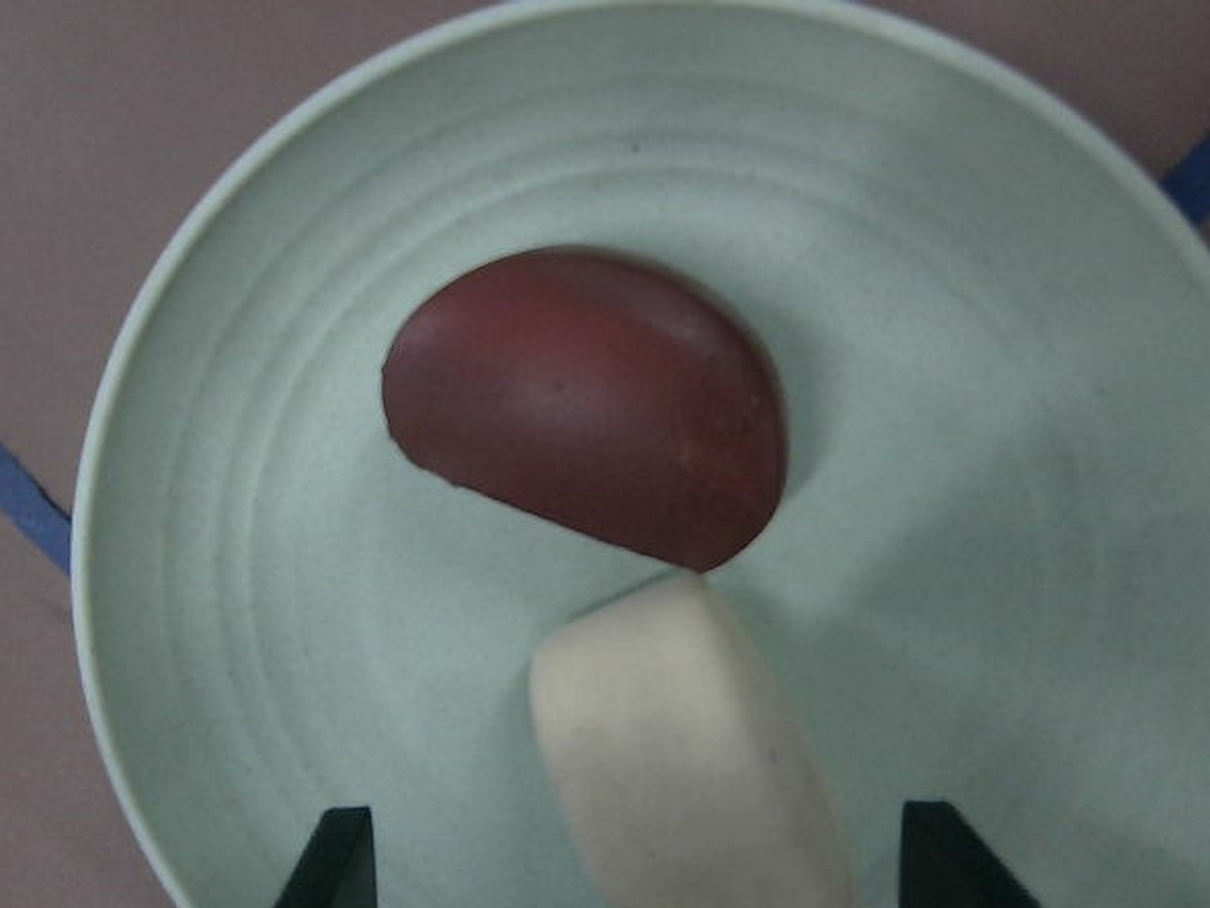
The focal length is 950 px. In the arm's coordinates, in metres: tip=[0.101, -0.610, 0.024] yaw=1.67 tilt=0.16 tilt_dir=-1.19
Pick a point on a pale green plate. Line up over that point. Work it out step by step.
Pale green plate: at (971, 593)
Going straight down, the gripper lands at: (632, 835)
Gap right in the image ~ 0.058 m
Gap up in the image ~ 0.038 m
Image right, in the arm's axes = (cos(yaw), sin(yaw)) = (cos(1.67), sin(1.67)) = (-0.099, 0.995)
Image up, in the arm's axes = (-sin(yaw), cos(yaw)) = (-0.995, -0.099)
Move = gap right * image right + gap up * image up = 0.058 * (-0.099, 0.995) + 0.038 * (-0.995, -0.099) = (-0.044, 0.054) m
Goal = tip + move = (0.101, -0.610) + (-0.044, 0.054) = (0.057, -0.556) m
Distance to move = sqrt((-0.044)**2 + 0.054**2) = 0.070 m
Lined up before moving (within 0.02 m)? 0.070 >= 0.02, so no
